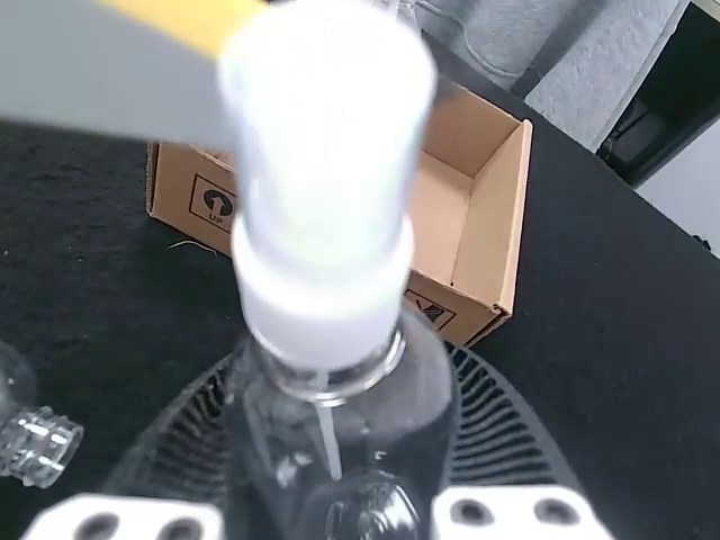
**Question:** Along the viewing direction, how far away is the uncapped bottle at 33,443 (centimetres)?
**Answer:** 14.0 centimetres.

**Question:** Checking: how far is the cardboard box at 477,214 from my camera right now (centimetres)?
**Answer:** 28.2 centimetres.

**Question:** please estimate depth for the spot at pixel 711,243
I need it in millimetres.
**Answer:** 918 millimetres.

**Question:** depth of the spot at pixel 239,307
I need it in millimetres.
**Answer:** 215 millimetres.

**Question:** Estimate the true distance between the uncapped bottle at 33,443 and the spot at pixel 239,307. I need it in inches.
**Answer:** 3.5 inches.

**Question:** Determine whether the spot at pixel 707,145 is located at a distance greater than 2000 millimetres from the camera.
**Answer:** No.

